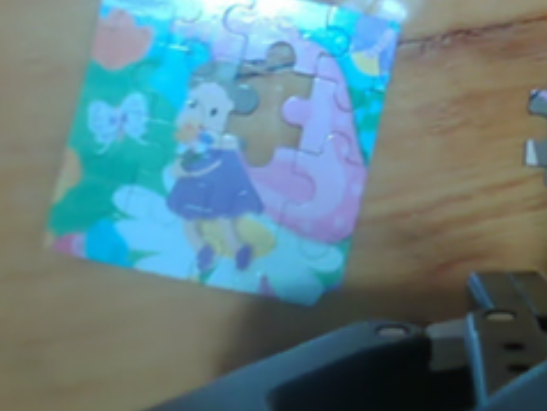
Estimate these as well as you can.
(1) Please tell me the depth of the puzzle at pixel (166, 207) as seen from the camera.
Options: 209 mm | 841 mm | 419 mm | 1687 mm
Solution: 419 mm
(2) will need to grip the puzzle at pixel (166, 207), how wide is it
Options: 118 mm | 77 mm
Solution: 118 mm
